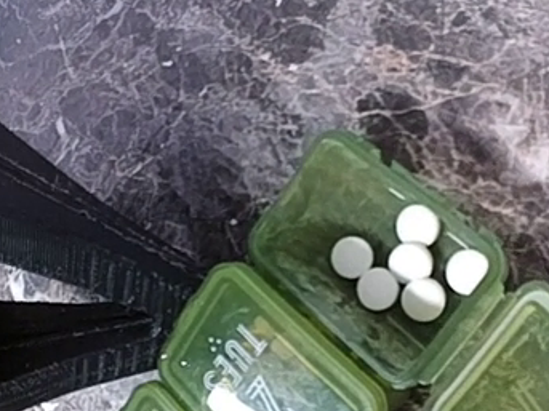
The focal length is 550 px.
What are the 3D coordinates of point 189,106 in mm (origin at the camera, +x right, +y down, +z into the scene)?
(-22, -25, 138)

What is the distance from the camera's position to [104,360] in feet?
0.350

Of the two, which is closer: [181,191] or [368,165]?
[368,165]

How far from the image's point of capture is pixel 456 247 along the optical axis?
93 millimetres

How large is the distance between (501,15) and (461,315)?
0.061m

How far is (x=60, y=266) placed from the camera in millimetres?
93

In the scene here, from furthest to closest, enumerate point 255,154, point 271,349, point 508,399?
1. point 255,154
2. point 271,349
3. point 508,399

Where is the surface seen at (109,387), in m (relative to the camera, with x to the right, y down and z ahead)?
(-0.046, 0.049, 0.141)

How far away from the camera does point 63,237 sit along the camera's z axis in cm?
9.2

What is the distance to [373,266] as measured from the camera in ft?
0.331

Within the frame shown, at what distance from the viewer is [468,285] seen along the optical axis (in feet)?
0.292

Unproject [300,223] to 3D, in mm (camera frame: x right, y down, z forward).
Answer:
(5, 3, 101)

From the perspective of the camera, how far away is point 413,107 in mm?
108

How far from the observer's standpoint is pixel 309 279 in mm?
99

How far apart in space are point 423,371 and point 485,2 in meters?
0.075

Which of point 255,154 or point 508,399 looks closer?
point 508,399

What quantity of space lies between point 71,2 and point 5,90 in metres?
0.043

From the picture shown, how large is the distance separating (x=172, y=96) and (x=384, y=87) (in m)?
0.058

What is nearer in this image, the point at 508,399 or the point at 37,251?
the point at 508,399

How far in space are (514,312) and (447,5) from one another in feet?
0.223

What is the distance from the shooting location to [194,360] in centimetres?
9.7

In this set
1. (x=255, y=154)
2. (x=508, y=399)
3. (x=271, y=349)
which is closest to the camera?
(x=508, y=399)

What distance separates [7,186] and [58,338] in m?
0.036
